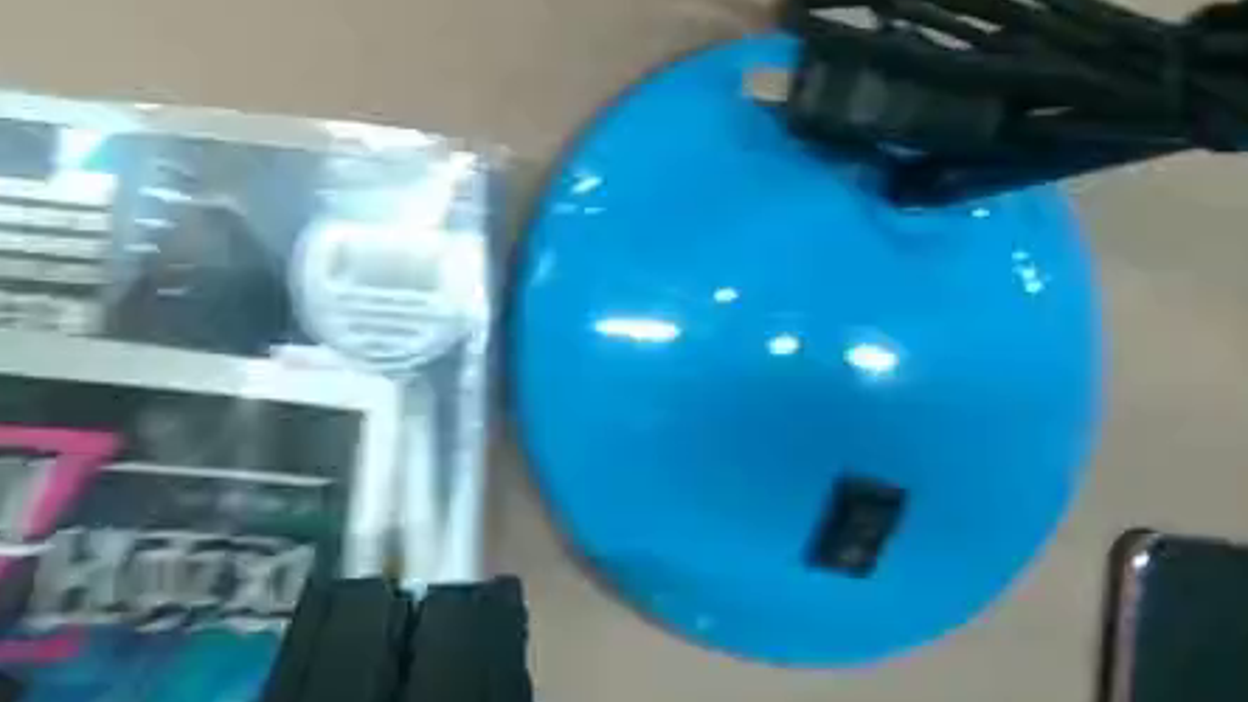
> If the switch were knocked straight sideways toward the farther of the photo's left and right edges, which edge would it head for, right or left? Return JSON.
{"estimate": "left"}
> If a crop mistakenly cut the switch out of the photo, which half was kept, right or left? Return JSON.
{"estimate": "left"}
> In image coordinates where y increases downward, which object has the smaller y value: the lamp or the switch? Return JSON.
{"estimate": "the lamp"}
